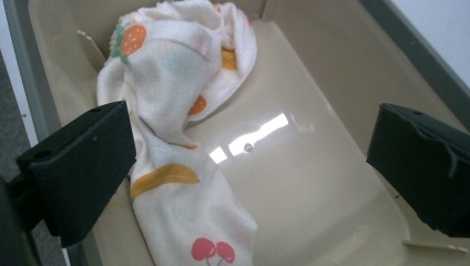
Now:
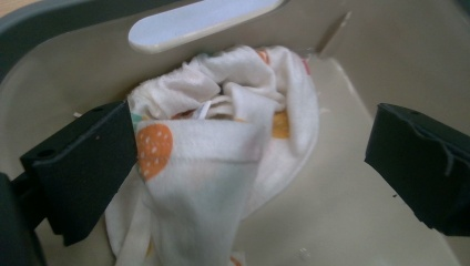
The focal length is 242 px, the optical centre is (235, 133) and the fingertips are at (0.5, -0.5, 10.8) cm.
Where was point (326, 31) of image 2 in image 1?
out of view
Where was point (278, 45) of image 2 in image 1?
[227, 2]
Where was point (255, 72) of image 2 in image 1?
[209, 15]
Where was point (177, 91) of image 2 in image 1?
[152, 18]
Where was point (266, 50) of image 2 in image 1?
[218, 4]
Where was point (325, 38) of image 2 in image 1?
[263, 3]
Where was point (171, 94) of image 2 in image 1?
[147, 19]
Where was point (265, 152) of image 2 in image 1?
[219, 77]
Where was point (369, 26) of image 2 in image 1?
out of view
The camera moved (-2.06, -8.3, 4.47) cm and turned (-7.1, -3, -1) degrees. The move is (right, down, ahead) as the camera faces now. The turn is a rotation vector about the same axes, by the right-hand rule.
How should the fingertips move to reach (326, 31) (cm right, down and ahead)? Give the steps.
In image 1: out of view, so can't triangulate
Depth by eye ≈ 15.8 cm
Right of the camera = (x − centre x) × depth ÷ focal length = (326 − 235) × 15.8 ÷ 242 = 5.9 cm
Down from the camera = (y − centre y) × depth ÷ focal length = (31 − 133) × 15.8 ÷ 242 = -6.7 cm
Offset = (right, down, depth) − fingertips = (5.9, -6.7, 15.8) − (0.5, -0.5, 10.8) = (5.4, -6.2, 5.0) cm
Between the fingers? no
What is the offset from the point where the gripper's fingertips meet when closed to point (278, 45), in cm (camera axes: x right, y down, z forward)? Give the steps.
In image 1: (227, 2)
Lens distortion: small
With the camera's turn undone = (227, 2) rotated by (7.1, 3, 1) degrees = (242, -40)
Parallax in y = -40 − 45 = -85 px
Pixels from centre = -40 − 133 = -173 px
Depth = (focal length × move down − pixels from centre × move ahead) ÷ parallax = (242 × (-8.3) − (-173) × 4.47) ÷ (-85) = (-2008.6 − (-773.31)) ÷ (-85) = -1235.29 ÷ (-85) = 14.5 cm
Right of the camera = (x − centre x) × depth ÷ focal length = (278 − 235) × 14.5 ÷ 242 = 2.6 cm
Down from the camera = (y − centre y) × depth ÷ focal length = (45 − 133) × 14.5 ÷ 242 = -5.3 cm
Offset = (right, down, depth) − fingertips = (2.6, -5.3, 14.5) − (0.5, -0.5, 10.8) = (2.1, -4.8, 3.7) cm
Between the fingers? no
